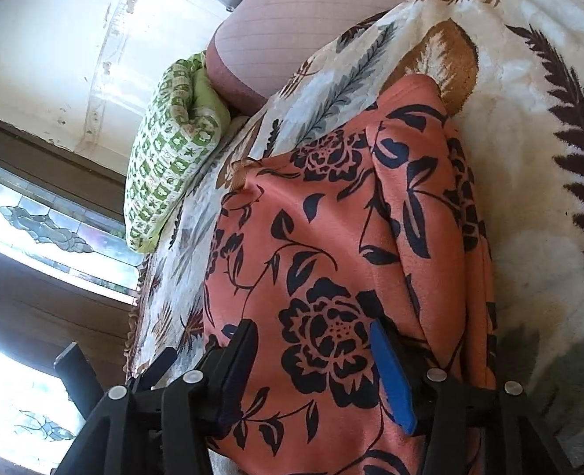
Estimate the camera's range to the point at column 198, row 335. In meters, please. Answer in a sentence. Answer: The depth of the point at column 198, row 335 is 0.341 m.
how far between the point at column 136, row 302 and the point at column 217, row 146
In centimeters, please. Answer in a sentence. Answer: distance from the point at column 136, row 302 to the point at column 217, row 146 is roughly 55.7 cm
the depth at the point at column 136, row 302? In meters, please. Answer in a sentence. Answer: Along the camera's viewing axis, the point at column 136, row 302 is 0.754 m out.
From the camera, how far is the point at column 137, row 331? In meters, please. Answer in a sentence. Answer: From where the picture was taken, the point at column 137, row 331 is about 0.670 m away.
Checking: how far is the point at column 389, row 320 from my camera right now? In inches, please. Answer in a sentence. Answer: Looking through the camera, the point at column 389, row 320 is about 4.0 in away.
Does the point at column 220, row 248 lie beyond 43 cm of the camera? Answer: No.
